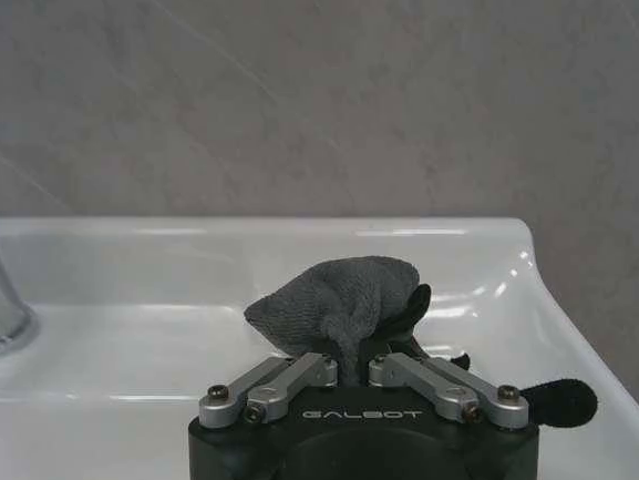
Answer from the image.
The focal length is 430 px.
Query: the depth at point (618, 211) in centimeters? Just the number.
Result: 35.0
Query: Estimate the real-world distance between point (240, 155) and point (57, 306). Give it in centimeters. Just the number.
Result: 19.1
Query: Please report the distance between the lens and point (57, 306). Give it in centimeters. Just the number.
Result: 34.4
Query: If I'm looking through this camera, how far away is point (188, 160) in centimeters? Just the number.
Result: 32.9
